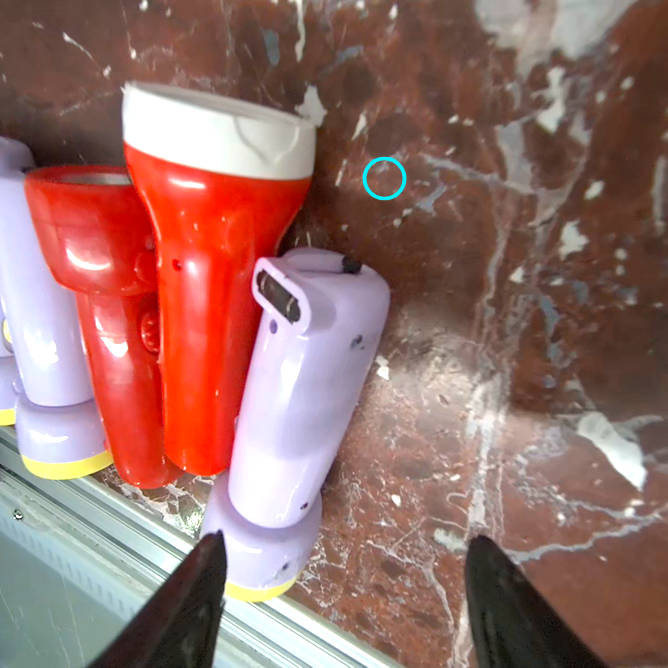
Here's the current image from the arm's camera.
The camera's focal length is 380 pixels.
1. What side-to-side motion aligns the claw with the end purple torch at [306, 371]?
left by 0.01 m
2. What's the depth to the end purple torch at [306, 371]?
approximately 0.11 m
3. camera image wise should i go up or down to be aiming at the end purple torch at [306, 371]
up
